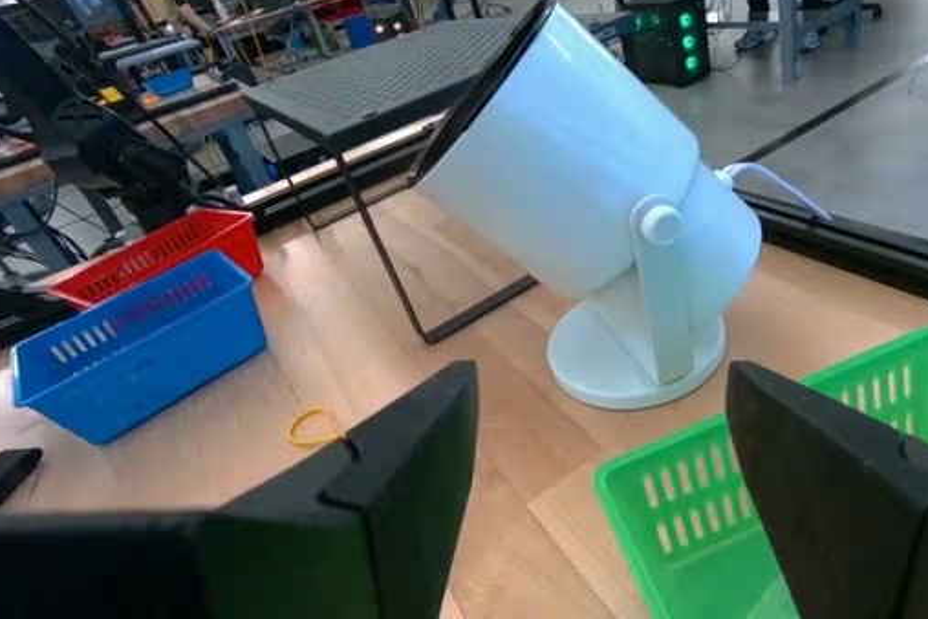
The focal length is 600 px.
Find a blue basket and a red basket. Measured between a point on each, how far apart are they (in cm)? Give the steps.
Blue basket: at (119, 361), depth ≈ 38.3 cm
Red basket: at (127, 264), depth ≈ 57.2 cm
Gap across the image ≈ 15.0 cm
Depth gap = 57.2 − 38.3 = 18.9 cm
Straight-line distance = √(gap across the image² + depth gap²) = √(15.0² + 18.9²) = 24.1 cm
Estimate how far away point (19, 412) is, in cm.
46.8
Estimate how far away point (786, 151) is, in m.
2.320
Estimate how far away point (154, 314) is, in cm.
48.4
